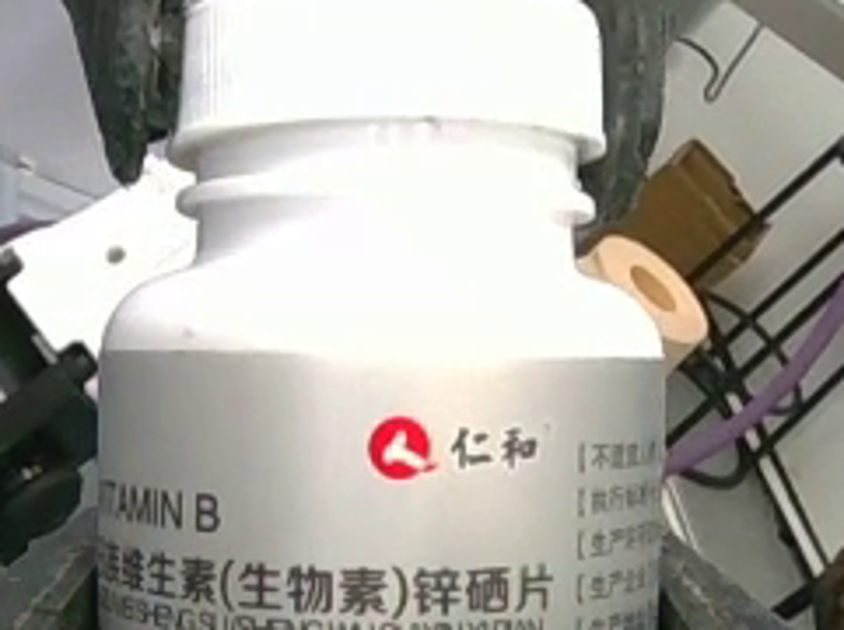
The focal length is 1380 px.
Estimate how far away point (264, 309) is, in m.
0.11
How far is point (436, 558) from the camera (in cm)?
10.4
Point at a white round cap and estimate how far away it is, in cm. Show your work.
Position in the image: (337, 43)
Endpoints: (185, 67), (599, 60)
Span in the image = √((599 - 185)² + (67 - 60)²) = 414 px
Real span ≈ 3.5 cm
Depth = focal length · real span / span in the image = 1380 · 3.5 / 414 = 11.7 cm
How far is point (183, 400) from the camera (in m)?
0.11
